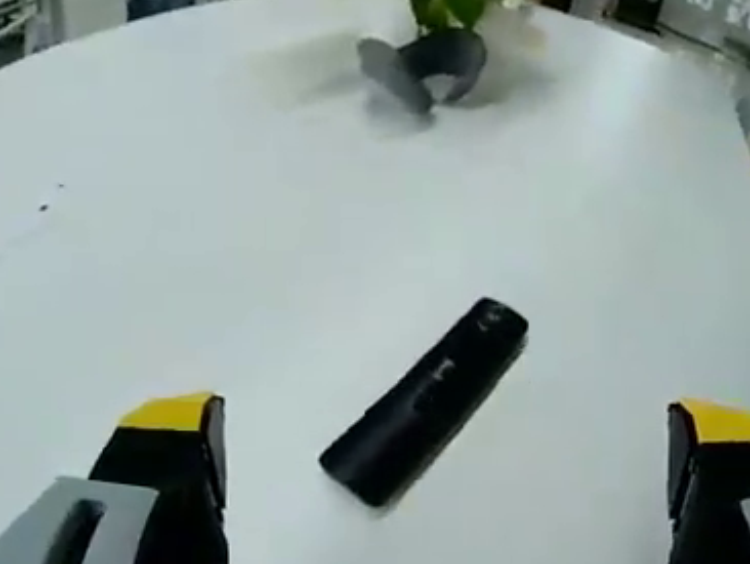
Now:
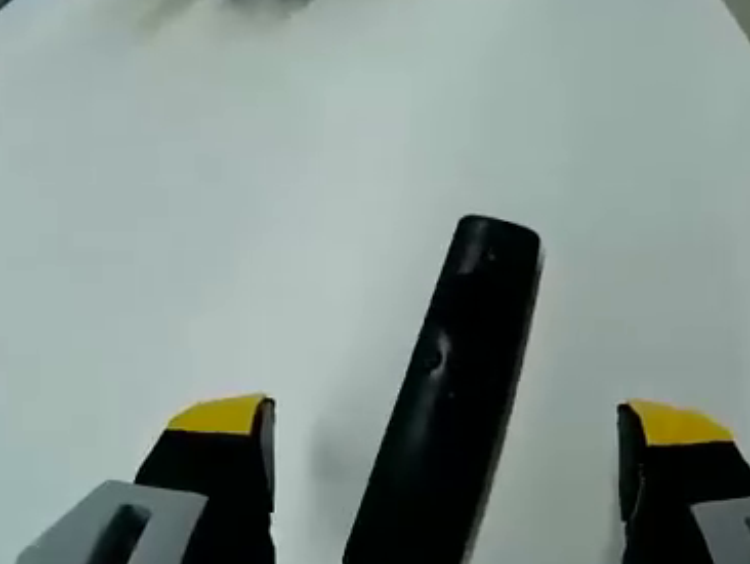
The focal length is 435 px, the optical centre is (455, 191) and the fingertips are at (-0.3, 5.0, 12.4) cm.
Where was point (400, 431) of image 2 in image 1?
[395, 399]
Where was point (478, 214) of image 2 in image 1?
[492, 298]
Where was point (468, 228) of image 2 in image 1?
[482, 305]
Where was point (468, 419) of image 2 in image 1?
[439, 411]
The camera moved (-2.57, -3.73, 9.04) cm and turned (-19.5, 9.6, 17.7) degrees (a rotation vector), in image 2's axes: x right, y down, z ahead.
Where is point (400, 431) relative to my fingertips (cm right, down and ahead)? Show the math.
In image 1: (395, 399)
Lens distortion: large, but it has little effect on this depth
Corrected for the turn = (395, 399) rotated by (19.5, -9.6, -17.7) degrees = (369, 260)
Parallax in y = 260 - 431 = -171 px
Pixels from centre = 260 - 191 = 69 px
Depth = (focal length × move down - pixels from centre × move ahead) / parallax = (435 × (-3.73) - 69 × 9.04) / (-171) = (-1622.55 - 623.76) / (-171) = -2246.31 / (-171) = 13.1 cm
Right of the camera ≈ -1.9 cm
Down from the camera ≈ 8.1 cm
Offset = (right, down, depth) - fingertips = (-1.9, 8.1, 13.1) - (-0.3, 5.0, 12.4) = (-1.6, 3.1, 0.7) cm
Would the fingertips close on that exact spot? no
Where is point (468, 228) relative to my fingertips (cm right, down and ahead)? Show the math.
In image 1: (482, 305)
Lens distortion: small
Corrected for the turn = (482, 305) rotated by (19.5, -9.6, -17.7) degrees = (420, 154)
Parallax in y = 154 - 228 = -74 px
Pixels from centre = 154 - 191 = -37 px
Depth = (focal length × move down - pixels from centre × move ahead) / parallax = (435 × (-3.73) - (-37) × 9.04) / (-74) = (-1622.55 - (-334.48)) / (-74) = -1288.07 / (-74) = 17.4 cm
Right of the camera = (x - centre x) × depth / focal length = (468 - 455) × 17.4 / 435 = 0.5 cm
Down from the camera = (y - centre y) × depth / focal length = (228 - 191) × 17.4 / 435 = 1.5 cm
Offset = (right, down, depth) - fingertips = (0.5, 1.5, 17.4) - (-0.3, 5.0, 12.4) = (0.8, -3.5, 5.0) cm
Would the fingertips close on that exact spot? no
